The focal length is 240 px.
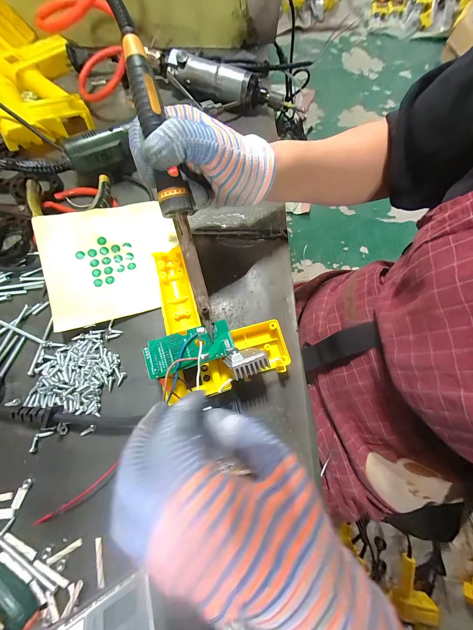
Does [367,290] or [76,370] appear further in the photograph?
[367,290]

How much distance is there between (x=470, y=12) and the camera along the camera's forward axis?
4.920 feet

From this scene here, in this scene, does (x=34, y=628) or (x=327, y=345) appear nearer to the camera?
(x=34, y=628)

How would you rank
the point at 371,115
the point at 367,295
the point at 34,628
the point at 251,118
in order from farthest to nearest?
the point at 371,115, the point at 251,118, the point at 367,295, the point at 34,628

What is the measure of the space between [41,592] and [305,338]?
35.6 centimetres

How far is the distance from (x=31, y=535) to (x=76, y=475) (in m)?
0.050

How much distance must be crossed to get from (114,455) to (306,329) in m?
0.285

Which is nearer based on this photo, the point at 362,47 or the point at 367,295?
the point at 367,295

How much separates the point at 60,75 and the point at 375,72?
2375mm

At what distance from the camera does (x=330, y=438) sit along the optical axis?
0.304 m

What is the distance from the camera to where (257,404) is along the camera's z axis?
225mm

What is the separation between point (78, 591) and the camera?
0.173 metres

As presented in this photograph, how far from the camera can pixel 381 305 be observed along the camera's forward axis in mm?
263

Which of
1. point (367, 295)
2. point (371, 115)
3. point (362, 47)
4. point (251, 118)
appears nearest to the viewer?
point (367, 295)

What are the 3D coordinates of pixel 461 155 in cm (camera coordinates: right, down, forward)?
(18.1, -12.8, 18.9)

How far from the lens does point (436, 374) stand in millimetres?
184

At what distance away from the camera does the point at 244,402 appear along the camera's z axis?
0.225 meters

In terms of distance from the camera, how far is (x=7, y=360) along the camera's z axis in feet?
0.764

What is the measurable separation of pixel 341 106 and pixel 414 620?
243.5 cm

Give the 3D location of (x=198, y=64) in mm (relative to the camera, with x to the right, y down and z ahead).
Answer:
(-56, -373, 350)

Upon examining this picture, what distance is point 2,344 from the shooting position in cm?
23.8

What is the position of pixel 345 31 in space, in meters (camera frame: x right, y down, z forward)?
(0.847, -2.209, 1.827)

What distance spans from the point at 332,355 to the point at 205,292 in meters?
0.188
